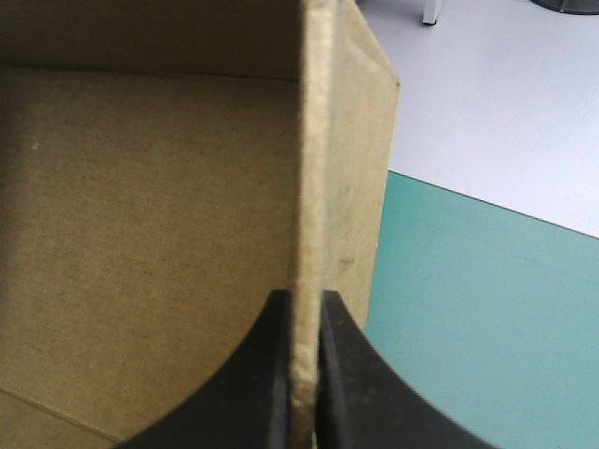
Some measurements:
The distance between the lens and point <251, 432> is 6.2 cm.
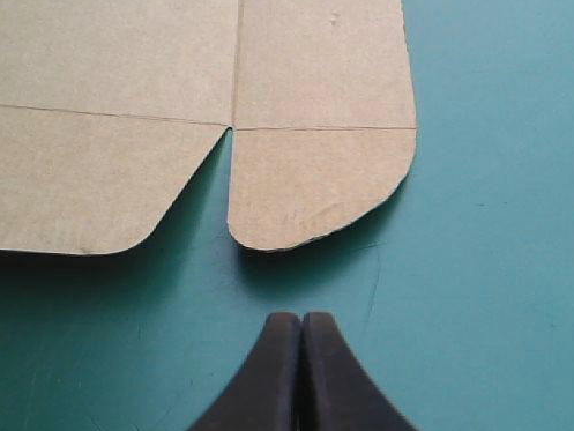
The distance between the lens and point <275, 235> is 24.6 cm.
